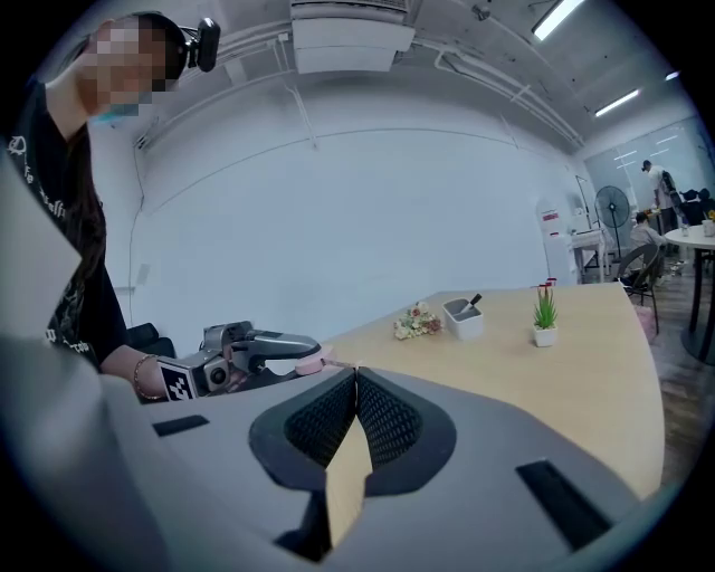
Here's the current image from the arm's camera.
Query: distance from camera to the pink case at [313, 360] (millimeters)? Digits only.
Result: 180
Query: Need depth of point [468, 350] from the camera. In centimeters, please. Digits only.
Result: 37.8
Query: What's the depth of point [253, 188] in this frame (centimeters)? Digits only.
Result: 100.8
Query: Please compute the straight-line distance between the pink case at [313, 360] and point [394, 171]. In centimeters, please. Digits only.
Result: 139.3
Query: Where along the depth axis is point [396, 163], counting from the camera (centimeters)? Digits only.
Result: 112.6
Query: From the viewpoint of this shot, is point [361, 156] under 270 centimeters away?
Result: Yep
